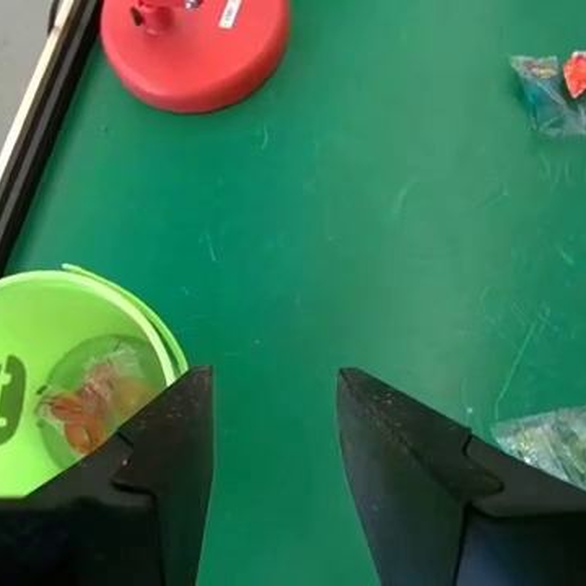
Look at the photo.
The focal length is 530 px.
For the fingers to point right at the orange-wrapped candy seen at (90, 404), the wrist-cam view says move down.
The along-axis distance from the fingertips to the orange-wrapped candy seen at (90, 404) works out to 0.21 m.
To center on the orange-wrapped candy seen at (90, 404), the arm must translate left.
